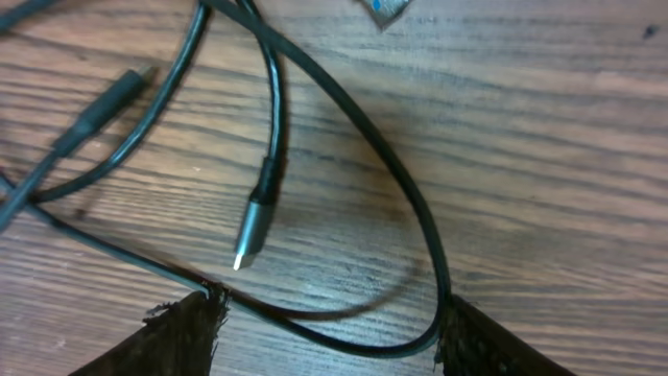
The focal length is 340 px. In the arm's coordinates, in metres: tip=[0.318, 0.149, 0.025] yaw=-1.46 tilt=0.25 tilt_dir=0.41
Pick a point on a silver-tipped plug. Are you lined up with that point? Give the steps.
Silver-tipped plug: at (258, 215)
Where the gripper would land: (337, 262)
Offset right in the picture ≈ -0.029 m
Offset up in the picture ≈ 0.017 m
Picture right, in the arm's axes = (cos(yaw), sin(yaw)) = (cos(-1.46), sin(-1.46)) = (0.111, -0.994)
Picture up, in the arm's axes = (-sin(yaw), cos(yaw)) = (0.994, 0.111)
Move = offset right · picture right + offset up · picture up = -0.029 · (0.111, -0.994) + 0.017 · (0.994, 0.111) = (0.014, 0.031) m
Goal = tip + move = (0.318, 0.149) + (0.014, 0.031) = (0.332, 0.180) m
Length of the move = √(0.014² + 0.031²) = 0.034 m
Lined up (within 0.02 m)? 0.034 ≥ 0.02, so no
